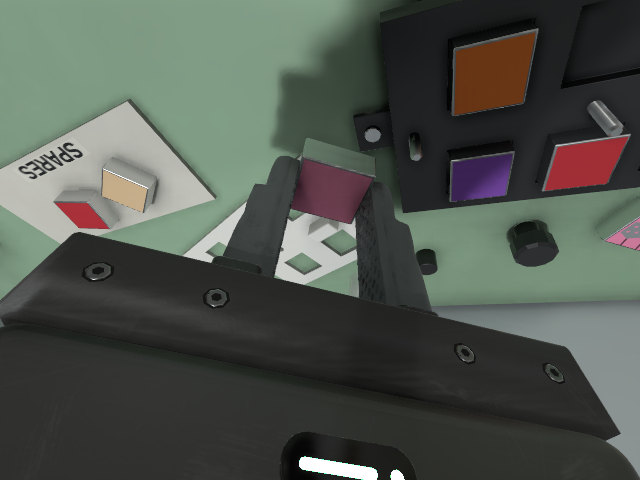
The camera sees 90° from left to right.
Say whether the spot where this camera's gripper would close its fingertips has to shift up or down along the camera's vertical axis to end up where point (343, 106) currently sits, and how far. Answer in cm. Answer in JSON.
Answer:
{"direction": "up", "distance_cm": 5.3}

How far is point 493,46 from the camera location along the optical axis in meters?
0.13

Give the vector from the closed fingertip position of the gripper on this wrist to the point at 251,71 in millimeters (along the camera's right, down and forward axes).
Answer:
(-42, -69, 28)

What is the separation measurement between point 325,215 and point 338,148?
0.105 ft

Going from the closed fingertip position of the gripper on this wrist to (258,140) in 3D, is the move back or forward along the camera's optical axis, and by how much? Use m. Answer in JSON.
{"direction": "forward", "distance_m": 0.061}

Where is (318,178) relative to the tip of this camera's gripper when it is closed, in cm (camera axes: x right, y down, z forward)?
(-0.5, -0.2, -1.3)

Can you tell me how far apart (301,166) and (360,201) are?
0.03m

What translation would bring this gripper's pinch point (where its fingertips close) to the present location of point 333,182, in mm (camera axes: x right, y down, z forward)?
(2, -1, -12)

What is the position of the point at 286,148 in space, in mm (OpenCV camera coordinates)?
(-22, -61, 214)

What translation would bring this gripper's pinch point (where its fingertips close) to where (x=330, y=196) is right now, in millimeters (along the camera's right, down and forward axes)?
(0, 5, -6)

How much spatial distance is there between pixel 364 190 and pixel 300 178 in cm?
2.8

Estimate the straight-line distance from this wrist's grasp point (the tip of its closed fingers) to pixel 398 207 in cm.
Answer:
10.7

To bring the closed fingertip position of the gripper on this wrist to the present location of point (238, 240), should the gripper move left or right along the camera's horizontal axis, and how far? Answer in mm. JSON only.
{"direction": "left", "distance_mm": 27}

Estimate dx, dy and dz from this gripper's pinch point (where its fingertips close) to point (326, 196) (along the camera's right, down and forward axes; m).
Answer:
(-0.001, 0.005, -0.005)

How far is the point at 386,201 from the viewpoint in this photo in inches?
5.26

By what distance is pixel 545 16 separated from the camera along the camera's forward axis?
132mm

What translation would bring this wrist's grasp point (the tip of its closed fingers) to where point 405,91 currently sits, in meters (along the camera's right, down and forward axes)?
(0.038, -0.050, 0.011)

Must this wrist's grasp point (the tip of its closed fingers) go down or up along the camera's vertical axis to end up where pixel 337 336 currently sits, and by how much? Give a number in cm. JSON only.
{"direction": "down", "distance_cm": 4.2}

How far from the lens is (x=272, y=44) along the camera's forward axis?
167mm

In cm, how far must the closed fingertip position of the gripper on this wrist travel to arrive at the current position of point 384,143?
6.9
